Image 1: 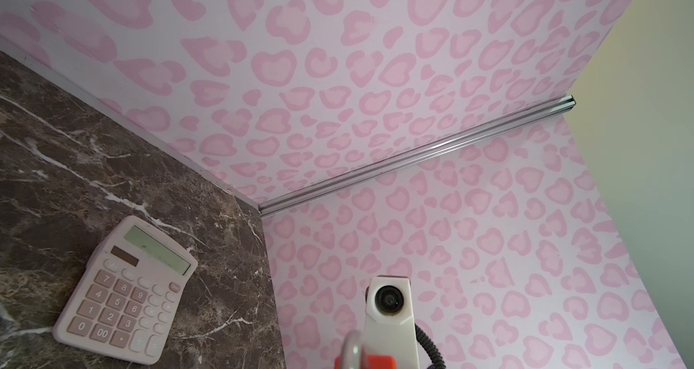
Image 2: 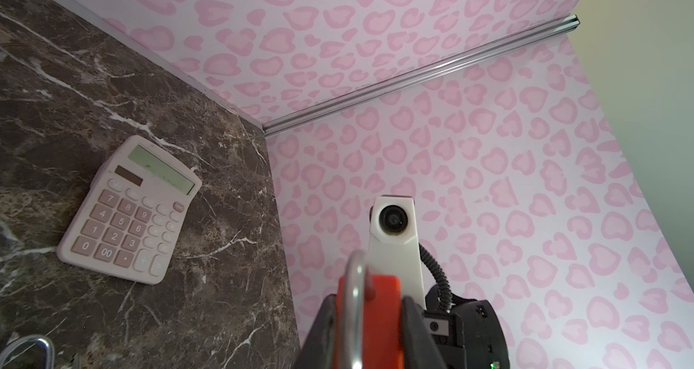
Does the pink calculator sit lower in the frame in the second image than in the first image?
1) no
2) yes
1) no

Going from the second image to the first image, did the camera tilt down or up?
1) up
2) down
1) up

